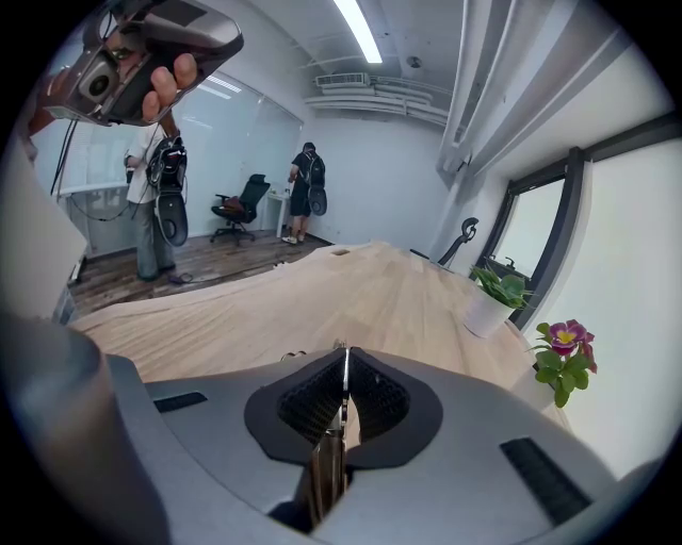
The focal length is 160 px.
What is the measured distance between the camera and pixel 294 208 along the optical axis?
2518 mm

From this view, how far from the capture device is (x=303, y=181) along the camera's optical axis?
2.31 m

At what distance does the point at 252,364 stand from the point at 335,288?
21.1 cm

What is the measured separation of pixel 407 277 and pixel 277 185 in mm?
3352

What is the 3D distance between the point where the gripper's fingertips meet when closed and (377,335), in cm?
14.1

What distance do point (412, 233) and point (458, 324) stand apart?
253.7 cm

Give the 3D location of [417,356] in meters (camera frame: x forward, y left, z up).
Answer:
(0.207, -0.104, -0.125)

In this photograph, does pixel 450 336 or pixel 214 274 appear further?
pixel 214 274

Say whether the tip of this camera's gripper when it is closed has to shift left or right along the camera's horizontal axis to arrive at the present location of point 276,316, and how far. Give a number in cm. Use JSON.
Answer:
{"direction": "left", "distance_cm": 8.8}

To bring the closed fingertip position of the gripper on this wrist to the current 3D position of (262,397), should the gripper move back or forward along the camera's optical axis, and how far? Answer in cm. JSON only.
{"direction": "back", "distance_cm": 4.2}

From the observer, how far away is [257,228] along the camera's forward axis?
9.189 feet

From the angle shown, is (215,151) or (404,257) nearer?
(404,257)

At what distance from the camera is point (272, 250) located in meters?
2.23

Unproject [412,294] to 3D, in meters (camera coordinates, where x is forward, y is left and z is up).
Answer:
(0.416, -0.182, -0.065)

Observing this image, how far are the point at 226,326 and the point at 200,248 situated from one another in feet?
7.36

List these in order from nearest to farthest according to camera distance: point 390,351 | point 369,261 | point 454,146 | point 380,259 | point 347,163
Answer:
point 390,351, point 369,261, point 380,259, point 454,146, point 347,163

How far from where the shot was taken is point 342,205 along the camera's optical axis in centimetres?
295.7

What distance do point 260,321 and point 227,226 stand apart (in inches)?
114.00

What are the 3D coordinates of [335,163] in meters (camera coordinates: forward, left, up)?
(2.759, 0.208, 2.070)

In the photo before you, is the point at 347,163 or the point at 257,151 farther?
the point at 347,163

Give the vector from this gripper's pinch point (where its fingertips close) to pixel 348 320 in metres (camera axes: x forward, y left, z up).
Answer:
(0.136, -0.012, -0.026)

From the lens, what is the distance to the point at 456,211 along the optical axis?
1.93m

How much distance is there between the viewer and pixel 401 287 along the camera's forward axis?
0.43 meters

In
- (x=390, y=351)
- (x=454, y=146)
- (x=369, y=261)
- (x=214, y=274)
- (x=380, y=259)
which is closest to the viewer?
(x=390, y=351)

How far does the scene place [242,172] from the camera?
7.017ft

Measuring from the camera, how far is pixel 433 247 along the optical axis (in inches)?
83.62

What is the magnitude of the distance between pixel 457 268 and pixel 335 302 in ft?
5.54
